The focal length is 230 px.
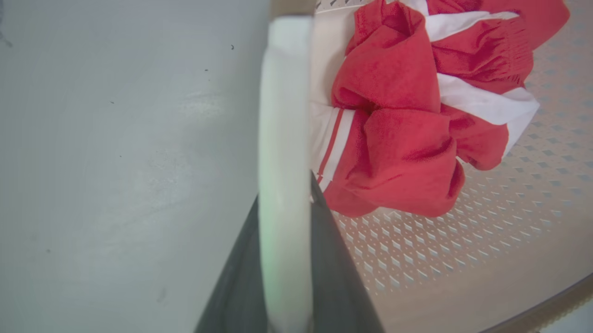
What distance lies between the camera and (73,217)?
201 millimetres

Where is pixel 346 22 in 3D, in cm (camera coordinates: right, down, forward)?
(4.2, -11.4, 18.6)

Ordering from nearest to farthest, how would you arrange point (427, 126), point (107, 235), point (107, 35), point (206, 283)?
point (427, 126) < point (107, 35) < point (107, 235) < point (206, 283)

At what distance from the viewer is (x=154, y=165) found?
20.6 centimetres

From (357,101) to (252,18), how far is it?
109 mm

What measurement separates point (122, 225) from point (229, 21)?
209 millimetres

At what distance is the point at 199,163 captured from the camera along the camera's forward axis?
0.213m

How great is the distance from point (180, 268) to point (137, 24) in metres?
0.230

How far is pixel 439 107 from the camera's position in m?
0.156

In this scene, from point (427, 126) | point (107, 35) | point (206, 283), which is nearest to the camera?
point (427, 126)

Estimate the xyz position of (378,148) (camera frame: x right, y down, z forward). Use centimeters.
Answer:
(5.5, -0.7, 14.9)

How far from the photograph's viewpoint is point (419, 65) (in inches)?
5.64

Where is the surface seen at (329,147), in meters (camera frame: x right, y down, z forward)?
(0.026, -0.009, 0.175)

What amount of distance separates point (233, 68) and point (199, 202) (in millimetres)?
129

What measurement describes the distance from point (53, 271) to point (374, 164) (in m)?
0.319

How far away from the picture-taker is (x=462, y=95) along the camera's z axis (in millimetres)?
178

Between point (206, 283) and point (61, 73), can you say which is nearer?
point (61, 73)

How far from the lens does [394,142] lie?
0.472ft

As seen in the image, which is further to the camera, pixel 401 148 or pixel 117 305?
pixel 117 305

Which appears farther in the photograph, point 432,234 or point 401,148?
point 432,234

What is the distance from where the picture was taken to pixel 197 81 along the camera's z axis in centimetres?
19.3

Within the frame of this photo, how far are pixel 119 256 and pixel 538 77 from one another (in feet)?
1.493

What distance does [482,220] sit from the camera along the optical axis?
0.722 feet
